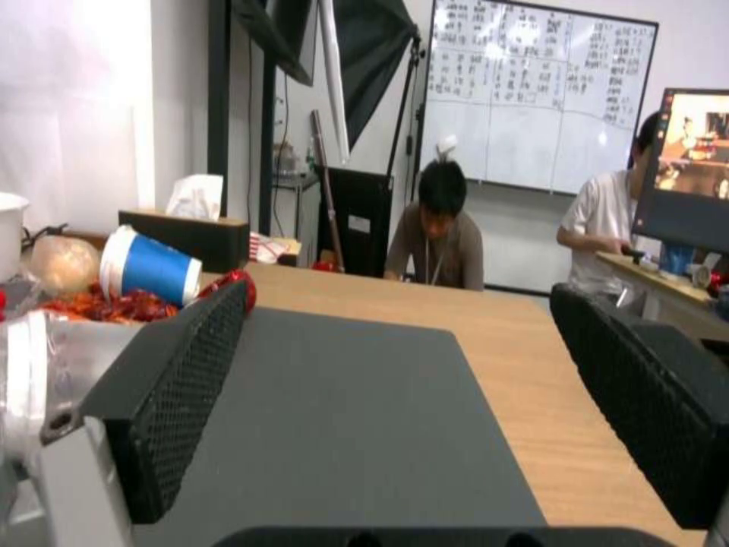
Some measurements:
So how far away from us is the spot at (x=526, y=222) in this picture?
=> Approximately 293.6 centimeters.
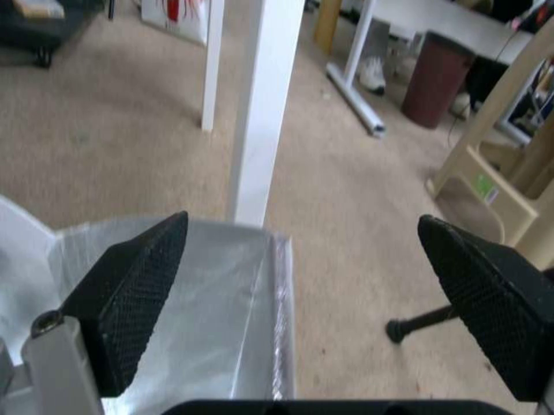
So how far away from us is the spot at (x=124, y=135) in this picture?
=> Approximately 64.7 centimeters.
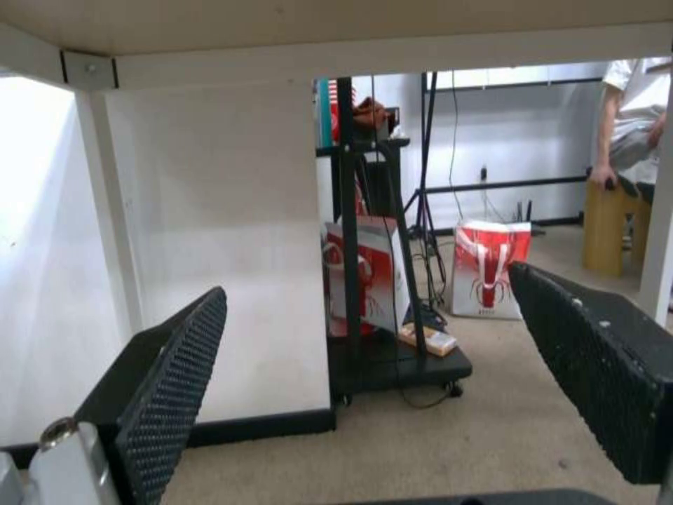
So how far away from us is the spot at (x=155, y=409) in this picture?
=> Approximately 7.7 centimeters.
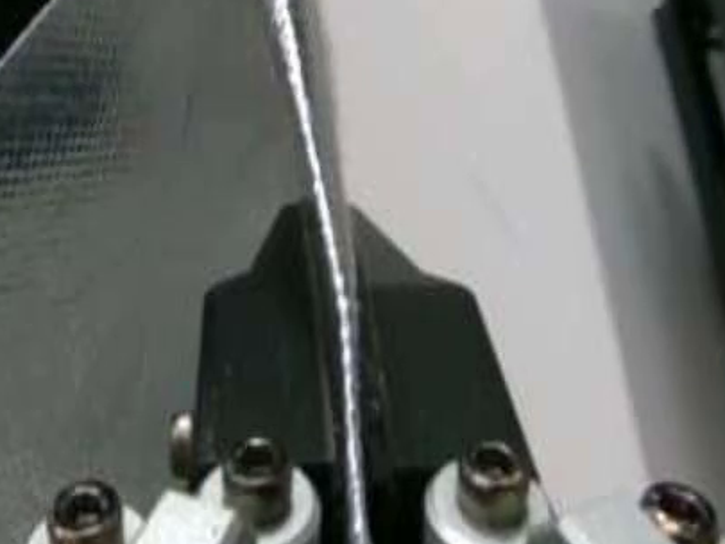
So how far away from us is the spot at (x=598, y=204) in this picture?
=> Approximately 105.1 centimeters.
